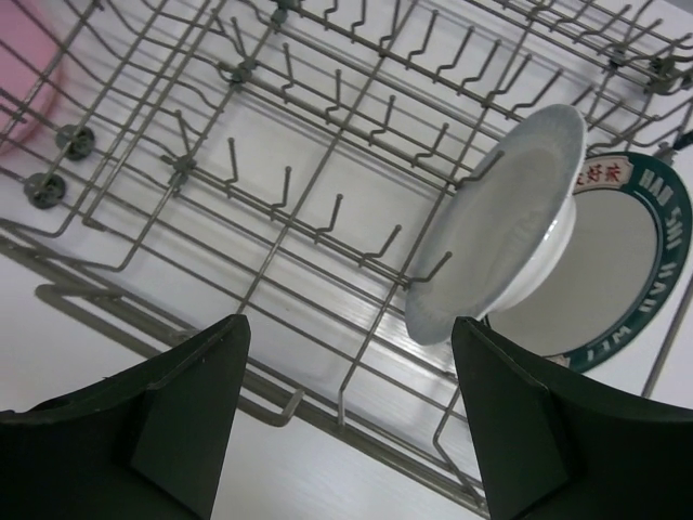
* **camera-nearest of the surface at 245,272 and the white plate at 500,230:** the white plate at 500,230
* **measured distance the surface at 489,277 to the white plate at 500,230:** 0.042 metres
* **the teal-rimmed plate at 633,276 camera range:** 0.247 metres
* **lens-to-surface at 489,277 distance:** 0.243 metres
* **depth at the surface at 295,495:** 0.370 metres
